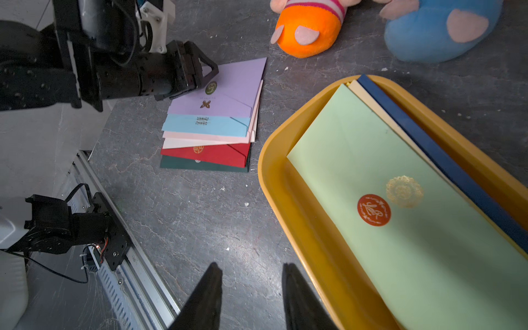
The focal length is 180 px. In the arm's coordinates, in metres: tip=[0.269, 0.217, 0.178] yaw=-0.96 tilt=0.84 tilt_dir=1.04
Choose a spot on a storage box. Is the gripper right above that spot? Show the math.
Storage box: at (274, 200)
Where the gripper would land: (299, 247)
Error right in the picture: about -0.026 m
Error up in the picture: about 0.045 m
Picture right, in the arm's axes = (cos(yaw), sin(yaw)) = (cos(-0.96), sin(-0.96)) = (0.574, -0.819)
Picture up, in the arm's axes = (-sin(yaw), cos(yaw)) = (0.819, 0.574)
Move = error right * picture right + error up * picture up = -0.026 * (0.574, -0.819) + 0.045 * (0.819, 0.574) = (0.022, 0.047) m
New position = tip + move = (0.269, 0.217) + (0.022, 0.047) = (0.291, 0.264) m
Length of the move = sqrt(0.022^2 + 0.047^2) = 0.052 m
Lined up (within 0.02 m)? 0.052 >= 0.02, so no
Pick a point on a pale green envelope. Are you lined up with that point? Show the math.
Pale green envelope: at (357, 148)
Where the gripper would land: (299, 247)
Error right in the picture: about 0.063 m
Error up in the picture: about 0.089 m
Picture right, in the arm's axes = (cos(yaw), sin(yaw)) = (cos(-0.96), sin(-0.96)) = (0.574, -0.819)
Picture up, in the arm's axes = (-sin(yaw), cos(yaw)) = (0.819, 0.574)
Move = error right * picture right + error up * picture up = 0.063 * (0.574, -0.819) + 0.089 * (0.819, 0.574) = (0.109, -0.001) m
New position = tip + move = (0.269, 0.217) + (0.109, -0.001) = (0.378, 0.216) m
Length of the move = sqrt(0.109^2 + (-0.001)^2) = 0.109 m
Lined up (within 0.02 m)? 0.109 >= 0.02, so no
